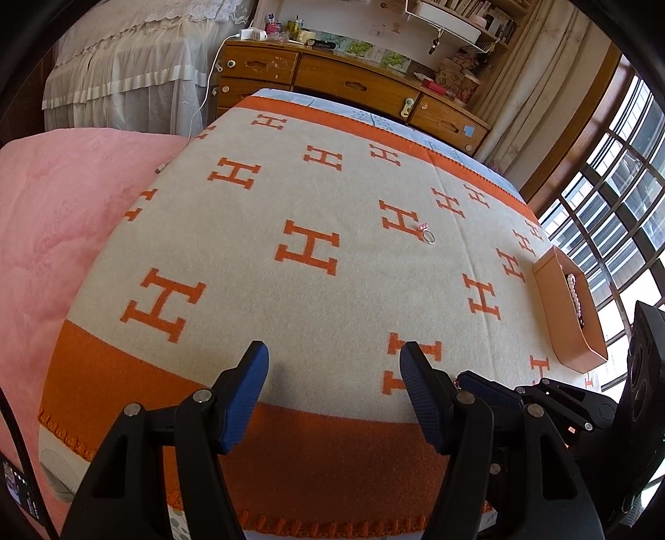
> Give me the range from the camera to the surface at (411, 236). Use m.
0.239 m
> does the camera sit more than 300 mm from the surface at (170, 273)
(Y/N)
N
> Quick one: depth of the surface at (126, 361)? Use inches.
4.3 in
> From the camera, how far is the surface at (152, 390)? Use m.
0.108 m
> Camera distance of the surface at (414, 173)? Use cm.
32.7 cm
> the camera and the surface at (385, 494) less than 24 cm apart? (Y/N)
Y
